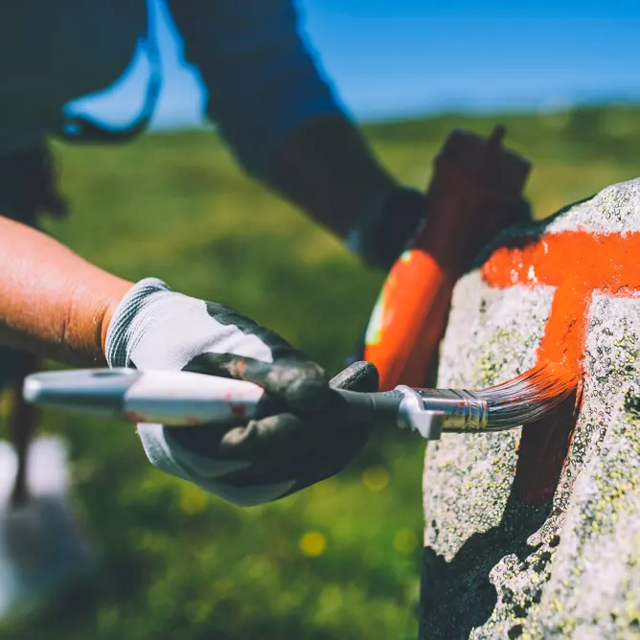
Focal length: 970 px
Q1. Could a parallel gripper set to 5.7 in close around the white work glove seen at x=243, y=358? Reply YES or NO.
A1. YES

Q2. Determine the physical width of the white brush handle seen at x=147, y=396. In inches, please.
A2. 0.9 in

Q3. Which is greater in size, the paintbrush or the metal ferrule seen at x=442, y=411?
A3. The paintbrush

